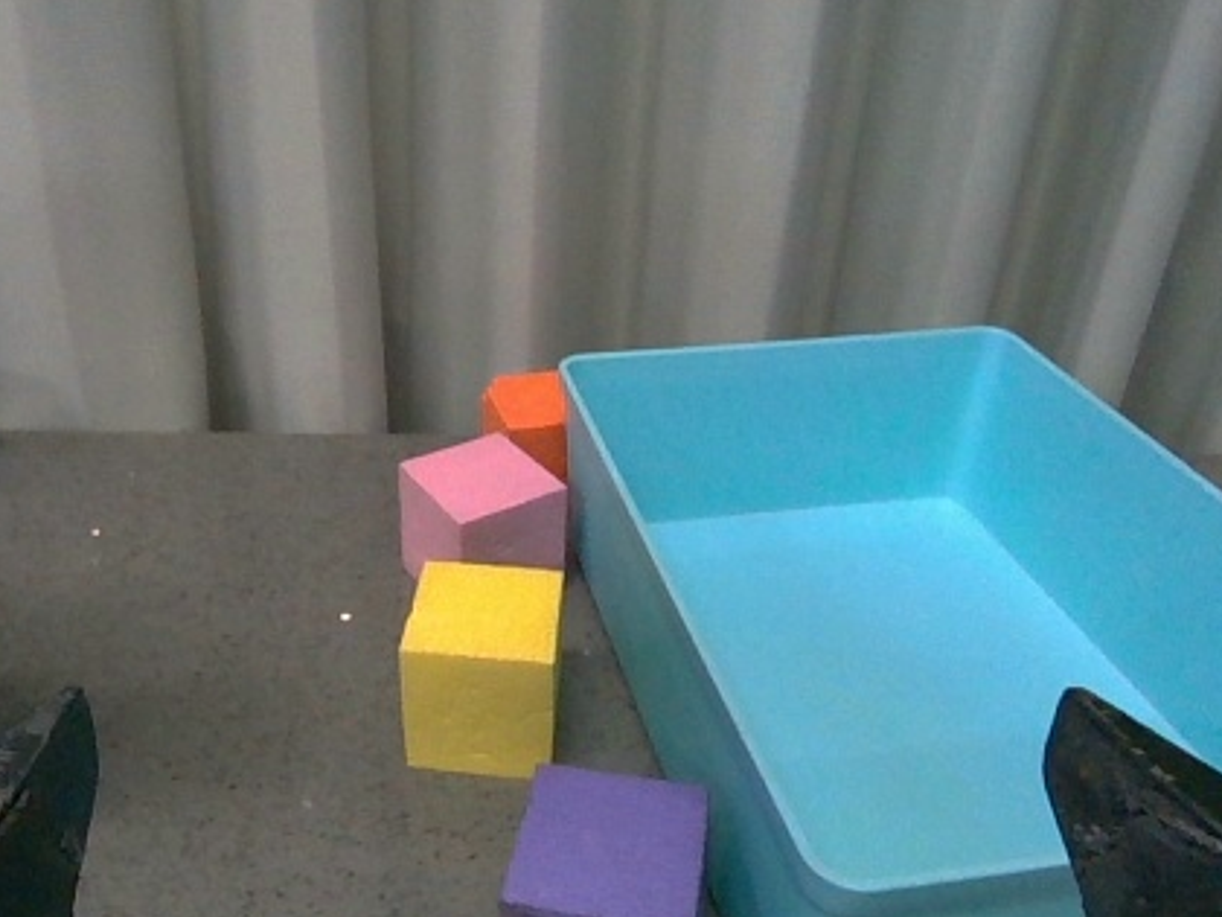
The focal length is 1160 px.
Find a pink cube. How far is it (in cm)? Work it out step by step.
Pixel: (481, 502)
Endpoints: (399, 507), (565, 500)
Apparent size = √((565 - 399)² + (507 - 500)²) = 166 px
Real size ≈ 7.9 cm
Distance = focal length × real size / apparent size = 1160 × 7.9 / 166 = 55.2 cm
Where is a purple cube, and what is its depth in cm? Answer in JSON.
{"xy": [603, 889], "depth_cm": 34.2}
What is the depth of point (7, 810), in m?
0.081
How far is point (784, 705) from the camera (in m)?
0.496
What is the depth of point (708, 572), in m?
0.581
